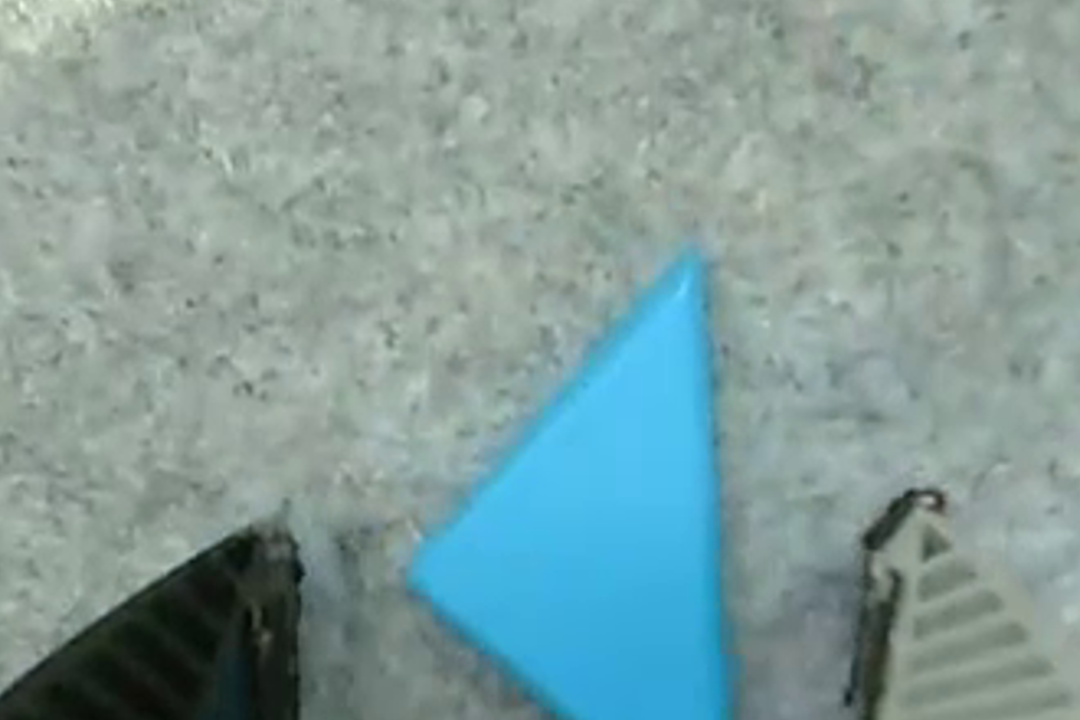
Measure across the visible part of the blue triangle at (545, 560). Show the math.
Real span ≈ 2.4 cm
Edge pixels: (409, 568), (720, 552)
Span in the image = sqrt((720 - 409)^2 + (568 - 552)^2) = 311 px
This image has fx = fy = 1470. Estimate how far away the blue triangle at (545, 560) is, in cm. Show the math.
Distance from the camera = focal length * real span / span in the image = 1470 * 2.4 / 311 = 11.3 cm
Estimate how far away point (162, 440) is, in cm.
12.7
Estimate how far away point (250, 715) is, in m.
0.119
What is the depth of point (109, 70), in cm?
12.4
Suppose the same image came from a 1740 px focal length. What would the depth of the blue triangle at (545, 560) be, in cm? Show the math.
Distance from the camera = focal length * real span / span in the image = 1740 * 2.4 / 311 = 13.4 cm
